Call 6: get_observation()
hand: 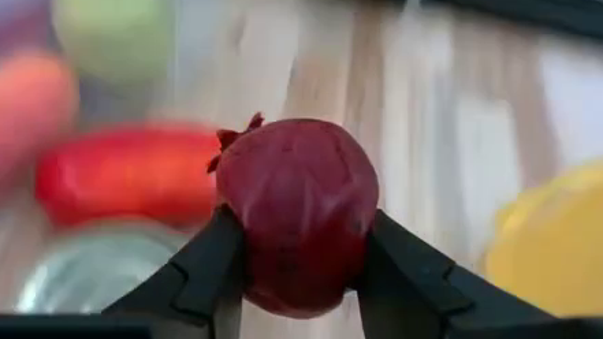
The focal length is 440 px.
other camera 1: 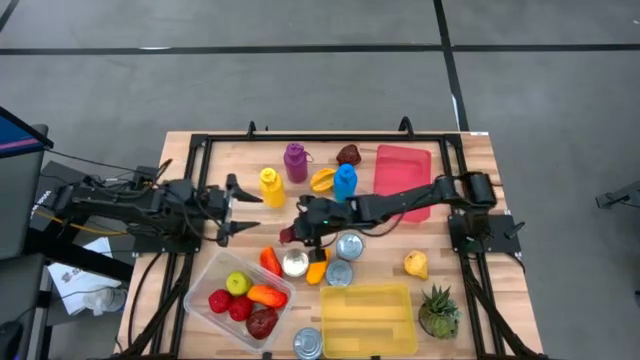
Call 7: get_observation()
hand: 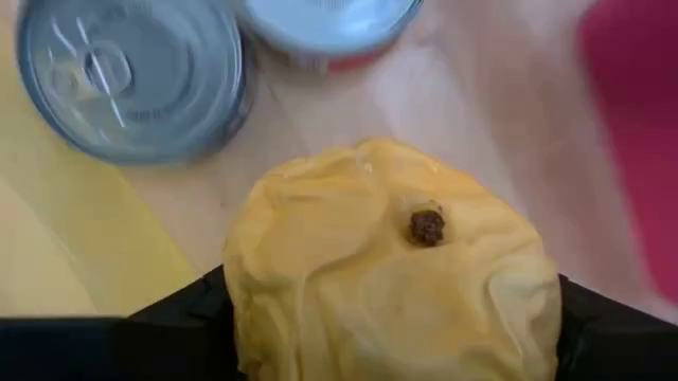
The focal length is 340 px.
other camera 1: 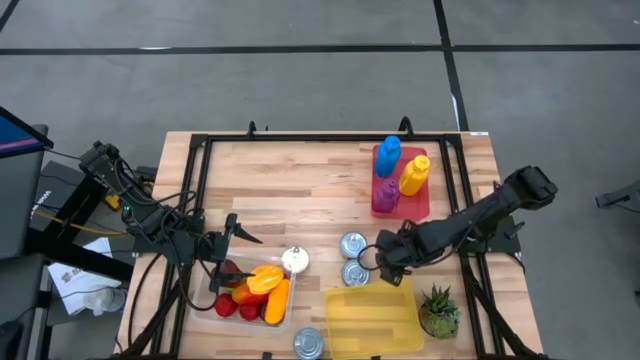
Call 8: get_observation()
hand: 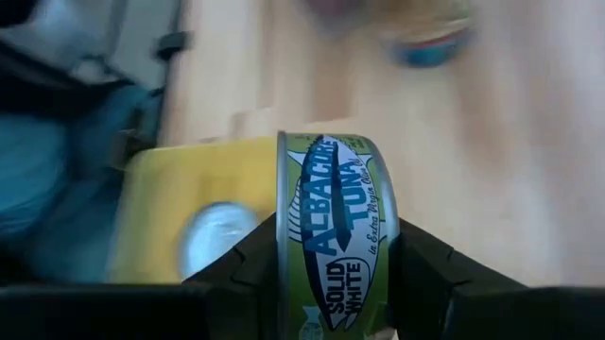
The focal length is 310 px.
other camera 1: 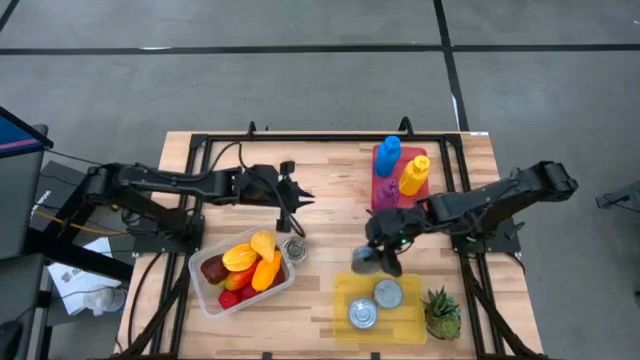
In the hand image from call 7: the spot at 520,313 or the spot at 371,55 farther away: spot at 371,55
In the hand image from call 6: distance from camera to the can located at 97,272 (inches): 8
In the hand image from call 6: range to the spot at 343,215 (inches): 4
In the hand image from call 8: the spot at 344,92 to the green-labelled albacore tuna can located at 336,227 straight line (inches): 9
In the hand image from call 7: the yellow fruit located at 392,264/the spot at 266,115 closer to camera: yellow fruit located at 392,264
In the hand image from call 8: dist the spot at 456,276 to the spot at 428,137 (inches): 8
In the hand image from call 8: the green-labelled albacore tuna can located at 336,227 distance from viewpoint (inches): 3
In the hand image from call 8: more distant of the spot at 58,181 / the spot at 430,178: spot at 58,181
